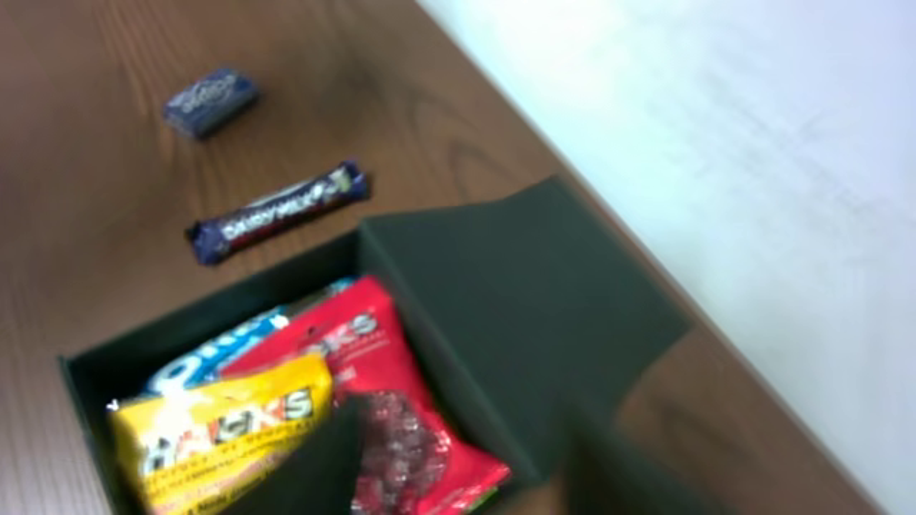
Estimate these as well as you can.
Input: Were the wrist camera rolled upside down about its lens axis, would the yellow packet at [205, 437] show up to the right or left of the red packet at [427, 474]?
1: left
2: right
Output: 2: right
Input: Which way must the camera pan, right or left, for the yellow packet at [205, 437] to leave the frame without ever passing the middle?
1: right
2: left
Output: 1: right
